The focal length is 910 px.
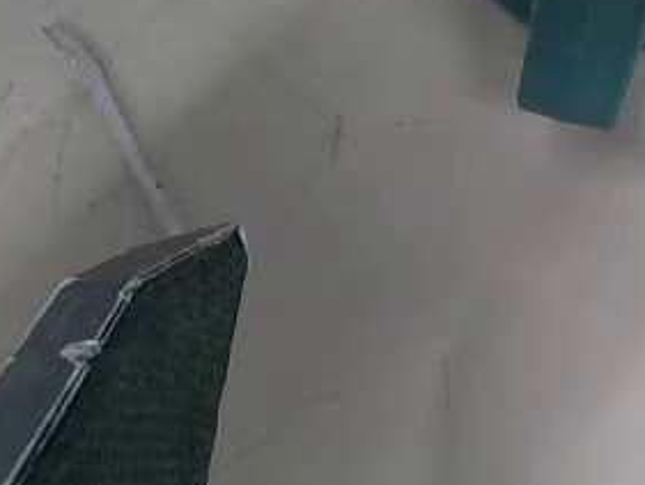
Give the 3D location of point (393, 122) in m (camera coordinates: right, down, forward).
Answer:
(0.013, -0.021, 0.159)

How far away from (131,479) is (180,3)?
117 millimetres

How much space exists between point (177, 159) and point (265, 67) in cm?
2.3

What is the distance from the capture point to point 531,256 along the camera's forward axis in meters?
0.147

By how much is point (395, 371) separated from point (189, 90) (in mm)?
63

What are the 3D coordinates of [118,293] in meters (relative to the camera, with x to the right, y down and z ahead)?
(-0.016, 0.004, 0.077)

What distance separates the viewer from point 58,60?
0.171 m

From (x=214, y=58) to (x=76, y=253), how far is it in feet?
0.137

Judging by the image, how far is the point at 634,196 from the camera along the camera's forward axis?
14.9cm

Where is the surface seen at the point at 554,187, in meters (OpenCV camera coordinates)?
(0.039, -0.009, 0.151)

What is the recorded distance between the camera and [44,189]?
162 mm

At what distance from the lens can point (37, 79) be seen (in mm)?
170

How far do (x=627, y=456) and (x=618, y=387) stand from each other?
0.010 m

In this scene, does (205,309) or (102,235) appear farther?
(102,235)

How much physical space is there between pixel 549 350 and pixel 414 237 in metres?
0.029

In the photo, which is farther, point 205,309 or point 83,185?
point 83,185

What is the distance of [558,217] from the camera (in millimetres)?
149

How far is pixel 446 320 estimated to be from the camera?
0.145 meters

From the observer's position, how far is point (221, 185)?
15.9 cm

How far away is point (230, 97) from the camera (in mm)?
165
